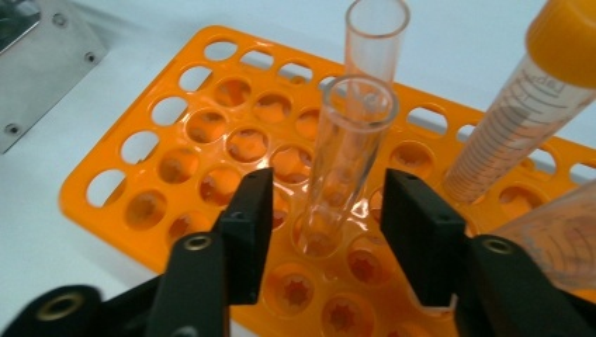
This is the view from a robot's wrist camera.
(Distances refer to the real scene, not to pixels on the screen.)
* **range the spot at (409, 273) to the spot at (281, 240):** 5.3 cm.
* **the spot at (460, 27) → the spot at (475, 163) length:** 17.7 cm.
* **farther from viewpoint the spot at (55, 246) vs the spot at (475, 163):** The spot at (55, 246).
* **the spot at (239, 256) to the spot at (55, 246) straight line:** 16.0 cm.
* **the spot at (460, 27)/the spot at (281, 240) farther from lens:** The spot at (460, 27).
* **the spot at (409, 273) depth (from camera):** 7.5 cm.
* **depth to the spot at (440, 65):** 21.2 cm.
